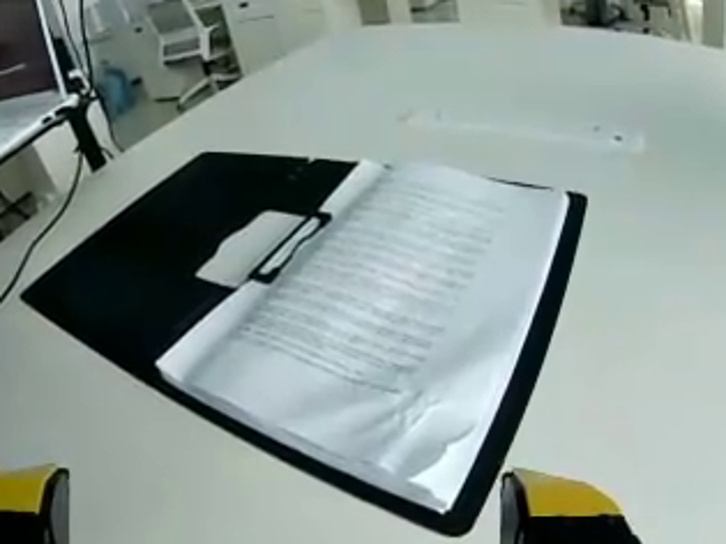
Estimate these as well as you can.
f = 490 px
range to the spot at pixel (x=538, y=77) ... 26.5 inches.
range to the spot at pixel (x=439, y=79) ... 28.2 inches.
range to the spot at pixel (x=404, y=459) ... 9.2 inches.
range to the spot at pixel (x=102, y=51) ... 138.8 inches.
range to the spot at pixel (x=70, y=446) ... 10.8 inches.
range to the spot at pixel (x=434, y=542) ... 8.3 inches.
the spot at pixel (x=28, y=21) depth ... 19.7 inches.
